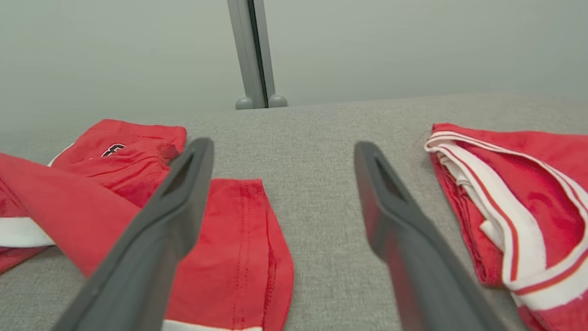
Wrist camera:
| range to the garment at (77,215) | 24.0 cm. |
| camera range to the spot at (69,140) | 43.5 cm. |
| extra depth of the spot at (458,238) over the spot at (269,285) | 3.7 cm. |
